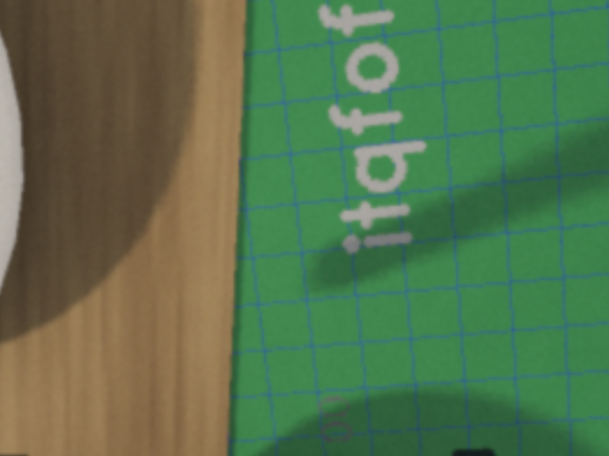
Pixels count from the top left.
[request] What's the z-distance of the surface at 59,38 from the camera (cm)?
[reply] 16.9 cm.
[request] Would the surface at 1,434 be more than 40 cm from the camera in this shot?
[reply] No.
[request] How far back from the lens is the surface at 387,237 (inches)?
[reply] 7.0 in.
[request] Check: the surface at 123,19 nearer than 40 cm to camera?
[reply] Yes.
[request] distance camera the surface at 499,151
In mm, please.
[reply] 172 mm.
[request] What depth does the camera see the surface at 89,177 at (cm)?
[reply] 17.5 cm.
